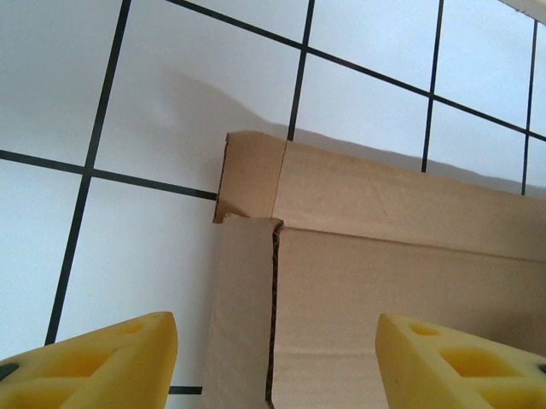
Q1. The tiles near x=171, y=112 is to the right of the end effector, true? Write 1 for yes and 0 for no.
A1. 0

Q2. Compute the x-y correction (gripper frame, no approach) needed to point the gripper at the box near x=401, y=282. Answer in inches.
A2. Shift 3.2 in right and 2.7 in down.

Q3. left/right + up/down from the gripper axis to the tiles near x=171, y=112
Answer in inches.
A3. Go 2.1 in left and 1.5 in up.

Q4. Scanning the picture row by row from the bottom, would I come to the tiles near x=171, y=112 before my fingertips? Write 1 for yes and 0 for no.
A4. 0.

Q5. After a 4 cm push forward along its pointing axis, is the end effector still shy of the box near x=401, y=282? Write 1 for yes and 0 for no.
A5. 1

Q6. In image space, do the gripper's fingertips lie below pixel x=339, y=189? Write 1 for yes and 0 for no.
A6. 1.

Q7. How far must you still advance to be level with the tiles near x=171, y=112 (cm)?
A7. It's 11.1 cm.

